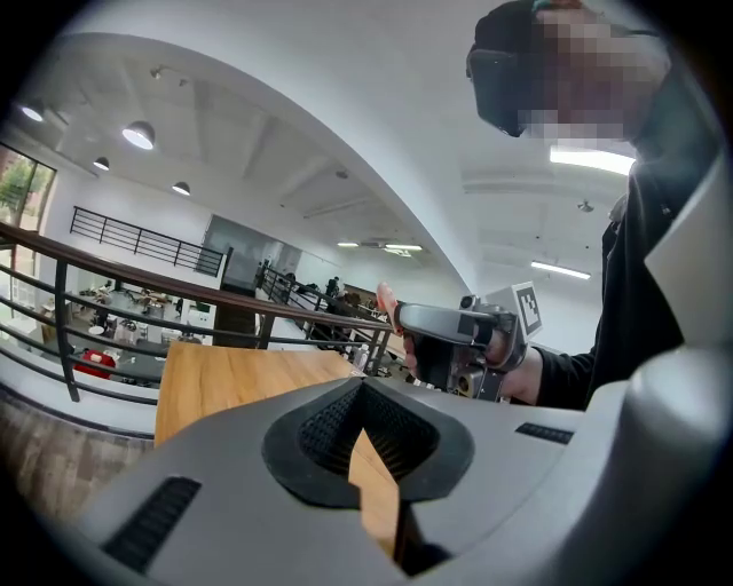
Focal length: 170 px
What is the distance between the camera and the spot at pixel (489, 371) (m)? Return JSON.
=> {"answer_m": 0.16}
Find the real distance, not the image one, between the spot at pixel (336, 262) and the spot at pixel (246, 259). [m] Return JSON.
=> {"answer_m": 3.44}
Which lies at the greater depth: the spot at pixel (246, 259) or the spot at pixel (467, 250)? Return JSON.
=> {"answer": "spot at pixel (246, 259)"}
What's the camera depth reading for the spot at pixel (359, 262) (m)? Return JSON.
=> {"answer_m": 6.91}
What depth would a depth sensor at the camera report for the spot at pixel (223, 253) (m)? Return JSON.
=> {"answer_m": 4.60}
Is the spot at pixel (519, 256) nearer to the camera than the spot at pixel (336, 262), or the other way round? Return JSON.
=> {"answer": "spot at pixel (519, 256)"}
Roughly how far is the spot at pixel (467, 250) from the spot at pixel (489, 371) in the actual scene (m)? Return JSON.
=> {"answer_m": 3.58}
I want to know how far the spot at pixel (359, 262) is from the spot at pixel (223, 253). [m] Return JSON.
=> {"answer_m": 4.84}
